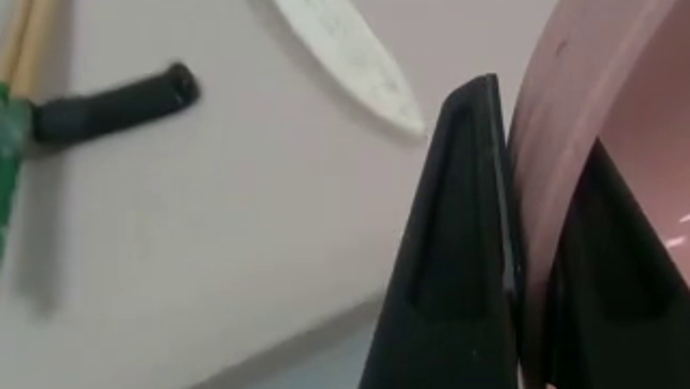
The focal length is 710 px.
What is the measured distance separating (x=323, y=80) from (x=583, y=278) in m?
0.216

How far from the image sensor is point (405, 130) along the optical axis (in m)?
0.262

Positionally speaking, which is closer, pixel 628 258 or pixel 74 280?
pixel 628 258

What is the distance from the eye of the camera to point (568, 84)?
8.4 centimetres

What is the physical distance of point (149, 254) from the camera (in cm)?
23.6

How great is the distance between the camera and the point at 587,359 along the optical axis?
2.70 inches

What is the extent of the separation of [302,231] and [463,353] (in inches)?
6.81

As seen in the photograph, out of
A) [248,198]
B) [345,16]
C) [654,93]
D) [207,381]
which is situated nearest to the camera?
[654,93]

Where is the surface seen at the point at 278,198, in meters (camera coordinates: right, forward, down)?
(-0.022, 0.249, 0.001)

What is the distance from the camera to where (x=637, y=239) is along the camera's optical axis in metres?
0.079

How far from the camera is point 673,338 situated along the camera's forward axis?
68 millimetres

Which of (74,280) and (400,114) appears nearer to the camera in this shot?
(74,280)

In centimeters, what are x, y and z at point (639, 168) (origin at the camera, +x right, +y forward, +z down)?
(5.8, 13.3, -0.5)

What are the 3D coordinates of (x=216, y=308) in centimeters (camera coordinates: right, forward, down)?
(-3.8, 22.5, 3.4)

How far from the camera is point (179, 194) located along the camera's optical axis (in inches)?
9.88

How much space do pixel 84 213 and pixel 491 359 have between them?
203mm

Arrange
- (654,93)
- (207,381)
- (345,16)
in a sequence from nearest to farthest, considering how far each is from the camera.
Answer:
(654,93) → (207,381) → (345,16)

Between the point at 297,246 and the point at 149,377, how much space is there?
0.189 ft

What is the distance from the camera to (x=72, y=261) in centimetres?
23.5

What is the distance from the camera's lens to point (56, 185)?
0.253 metres

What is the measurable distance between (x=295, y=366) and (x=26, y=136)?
11.2 centimetres

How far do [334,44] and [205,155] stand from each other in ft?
0.228

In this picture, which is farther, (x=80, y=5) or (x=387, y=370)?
(x=80, y=5)
